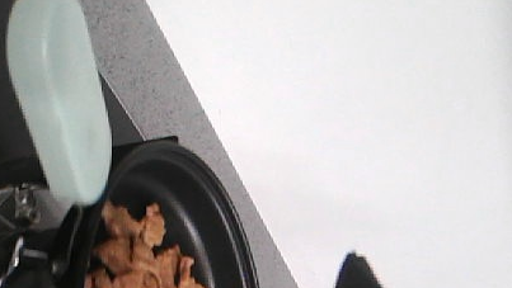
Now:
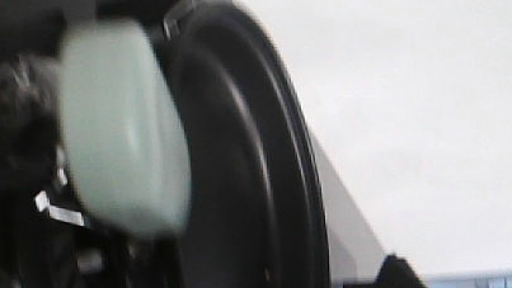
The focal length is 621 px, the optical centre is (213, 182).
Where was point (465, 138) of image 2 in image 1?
out of view
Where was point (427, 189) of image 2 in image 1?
out of view
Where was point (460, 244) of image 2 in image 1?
out of view
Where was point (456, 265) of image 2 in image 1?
out of view
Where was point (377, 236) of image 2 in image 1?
out of view
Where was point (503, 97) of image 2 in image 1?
out of view
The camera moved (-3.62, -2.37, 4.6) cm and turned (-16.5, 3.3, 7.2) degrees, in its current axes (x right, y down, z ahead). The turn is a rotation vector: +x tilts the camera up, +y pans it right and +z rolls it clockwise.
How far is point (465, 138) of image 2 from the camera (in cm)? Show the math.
In image 1: out of view, so can't triangulate
Depth by eye: about 69.8 cm
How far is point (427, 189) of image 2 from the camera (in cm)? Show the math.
In image 1: out of view, so can't triangulate
Depth by eye: about 83.0 cm
